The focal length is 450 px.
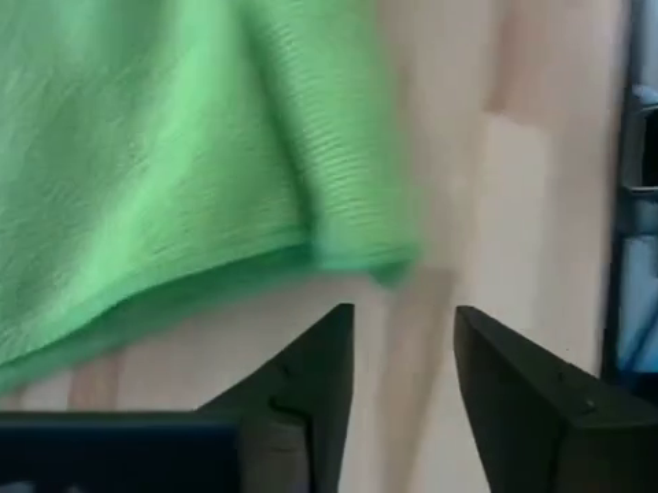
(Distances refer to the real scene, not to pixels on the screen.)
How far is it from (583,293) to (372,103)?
0.144 meters

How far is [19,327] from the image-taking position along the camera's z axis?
0.112 m

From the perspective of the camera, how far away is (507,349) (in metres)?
0.077

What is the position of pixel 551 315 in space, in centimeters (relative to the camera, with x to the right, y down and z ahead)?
(10.2, 3.2, 19.4)

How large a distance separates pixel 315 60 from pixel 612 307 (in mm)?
191

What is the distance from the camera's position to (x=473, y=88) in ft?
0.570

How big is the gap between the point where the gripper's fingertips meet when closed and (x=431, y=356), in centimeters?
6.3

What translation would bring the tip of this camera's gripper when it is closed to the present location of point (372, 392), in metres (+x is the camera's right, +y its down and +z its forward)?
(-0.006, 0.031, 0.045)

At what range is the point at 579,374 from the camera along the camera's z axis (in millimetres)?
68

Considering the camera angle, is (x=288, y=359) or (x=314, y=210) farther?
(x=314, y=210)

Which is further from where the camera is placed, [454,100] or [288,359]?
[454,100]

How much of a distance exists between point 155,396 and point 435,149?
0.124 m

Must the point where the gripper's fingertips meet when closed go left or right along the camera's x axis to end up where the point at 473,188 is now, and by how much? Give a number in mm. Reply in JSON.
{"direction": "right", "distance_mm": 37}

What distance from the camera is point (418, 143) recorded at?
0.163 meters

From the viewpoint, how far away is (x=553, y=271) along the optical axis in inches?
7.64

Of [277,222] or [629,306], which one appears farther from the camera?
[629,306]

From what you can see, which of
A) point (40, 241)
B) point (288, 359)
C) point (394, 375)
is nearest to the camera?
point (288, 359)

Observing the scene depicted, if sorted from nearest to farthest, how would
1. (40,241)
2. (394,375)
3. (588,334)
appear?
(40,241) → (394,375) → (588,334)

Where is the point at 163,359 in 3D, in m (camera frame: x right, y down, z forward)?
(-0.045, 0.031, 0.126)

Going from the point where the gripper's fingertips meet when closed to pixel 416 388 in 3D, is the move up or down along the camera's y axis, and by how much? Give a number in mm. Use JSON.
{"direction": "down", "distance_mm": 33}

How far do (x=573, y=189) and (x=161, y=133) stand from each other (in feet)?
0.582

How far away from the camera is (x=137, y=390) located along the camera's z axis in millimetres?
123

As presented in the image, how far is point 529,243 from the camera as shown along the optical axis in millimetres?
187

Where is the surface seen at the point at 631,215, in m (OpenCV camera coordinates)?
(0.162, -0.017, 0.222)

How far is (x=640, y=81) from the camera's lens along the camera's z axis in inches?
8.81

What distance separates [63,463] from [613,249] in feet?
0.804
